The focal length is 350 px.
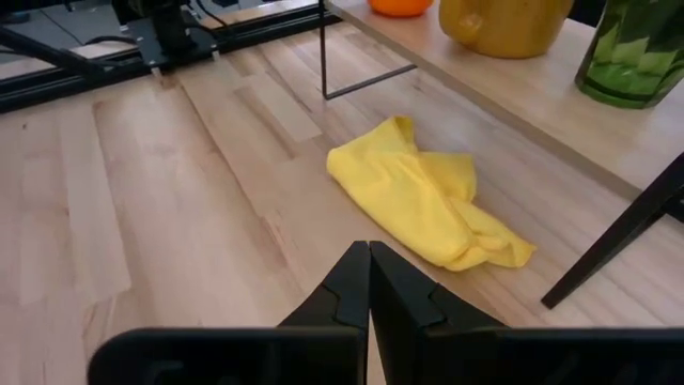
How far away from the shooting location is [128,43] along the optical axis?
0.659 m

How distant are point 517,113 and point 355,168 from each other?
180 millimetres

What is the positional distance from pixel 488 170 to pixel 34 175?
0.573 metres

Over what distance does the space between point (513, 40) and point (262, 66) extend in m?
0.435

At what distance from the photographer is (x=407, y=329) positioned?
6.8 centimetres

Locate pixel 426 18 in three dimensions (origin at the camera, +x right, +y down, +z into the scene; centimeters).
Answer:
(9.7, -19.5, 38.4)

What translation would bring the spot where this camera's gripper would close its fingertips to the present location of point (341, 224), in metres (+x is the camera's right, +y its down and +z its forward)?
(-0.008, 0.014, 0.272)

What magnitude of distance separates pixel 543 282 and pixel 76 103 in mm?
685

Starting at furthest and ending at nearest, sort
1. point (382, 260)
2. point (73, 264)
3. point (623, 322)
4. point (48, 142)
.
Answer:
1. point (48, 142)
2. point (73, 264)
3. point (623, 322)
4. point (382, 260)

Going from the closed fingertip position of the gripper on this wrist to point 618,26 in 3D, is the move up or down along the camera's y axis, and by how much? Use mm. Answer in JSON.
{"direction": "up", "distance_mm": 136}

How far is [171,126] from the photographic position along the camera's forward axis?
0.500m

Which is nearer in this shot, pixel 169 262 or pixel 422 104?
pixel 169 262

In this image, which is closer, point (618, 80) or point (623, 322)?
point (618, 80)

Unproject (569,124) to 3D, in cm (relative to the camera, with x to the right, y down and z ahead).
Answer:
(17.0, -5.2, 25.6)

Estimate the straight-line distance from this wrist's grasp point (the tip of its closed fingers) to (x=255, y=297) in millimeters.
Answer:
246

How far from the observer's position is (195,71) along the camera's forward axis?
60.4cm

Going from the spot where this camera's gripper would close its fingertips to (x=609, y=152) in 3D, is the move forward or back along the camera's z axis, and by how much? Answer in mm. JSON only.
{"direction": "forward", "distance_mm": 127}

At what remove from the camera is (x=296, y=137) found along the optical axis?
0.482m

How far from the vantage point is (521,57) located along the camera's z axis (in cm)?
31.5

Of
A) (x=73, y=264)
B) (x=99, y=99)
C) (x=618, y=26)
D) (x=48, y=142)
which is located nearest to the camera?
(x=618, y=26)

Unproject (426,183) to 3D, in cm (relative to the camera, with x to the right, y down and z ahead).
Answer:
(9.2, -1.1, 36.7)

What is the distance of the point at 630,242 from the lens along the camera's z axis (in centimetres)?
36.3

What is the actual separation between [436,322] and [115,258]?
15.16 inches

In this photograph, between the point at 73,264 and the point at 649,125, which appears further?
the point at 73,264

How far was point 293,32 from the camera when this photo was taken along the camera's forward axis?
0.701 metres

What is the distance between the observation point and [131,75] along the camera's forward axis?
586 millimetres

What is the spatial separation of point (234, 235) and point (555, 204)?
36.4cm
